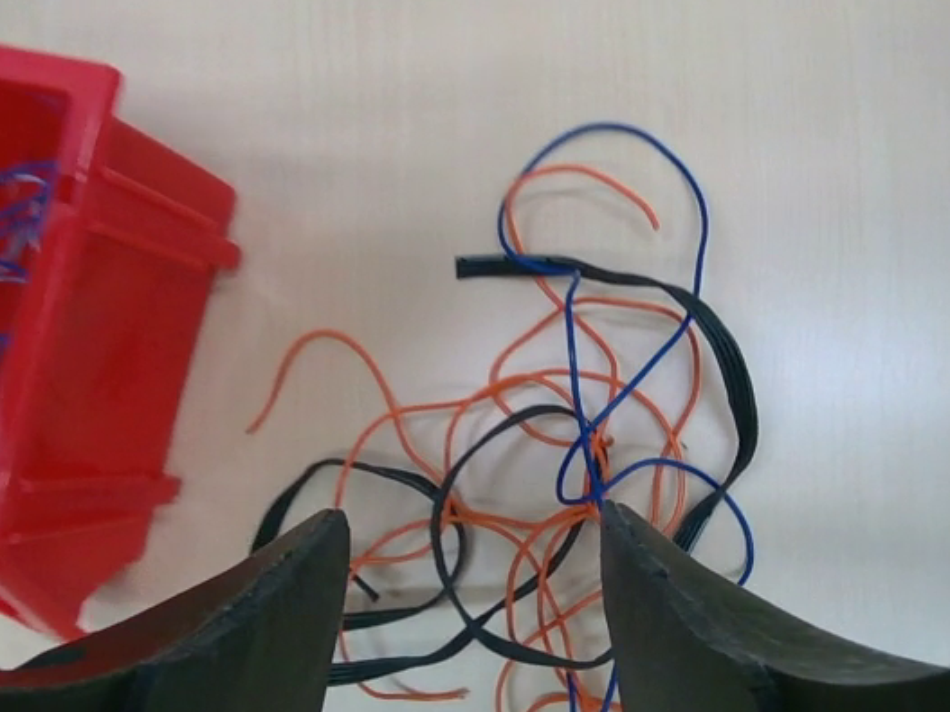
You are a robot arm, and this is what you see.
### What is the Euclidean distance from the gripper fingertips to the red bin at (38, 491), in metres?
about 0.133 metres

